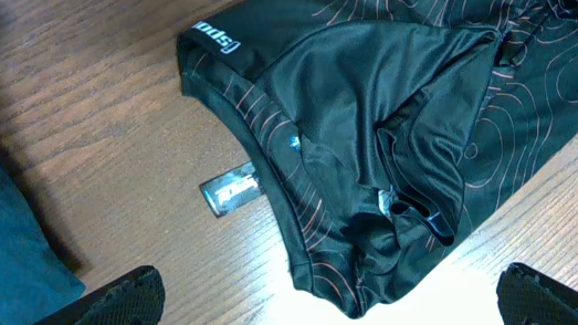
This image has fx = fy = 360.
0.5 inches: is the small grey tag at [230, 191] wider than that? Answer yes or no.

Yes

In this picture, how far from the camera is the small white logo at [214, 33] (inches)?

10.8 inches from the camera.

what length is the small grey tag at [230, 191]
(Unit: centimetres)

I'd put the small grey tag at [230, 191] at 4.3 centimetres.

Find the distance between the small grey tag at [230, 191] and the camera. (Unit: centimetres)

Close to 29.4 centimetres.

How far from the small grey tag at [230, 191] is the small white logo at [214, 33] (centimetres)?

About 12.5 centimetres.

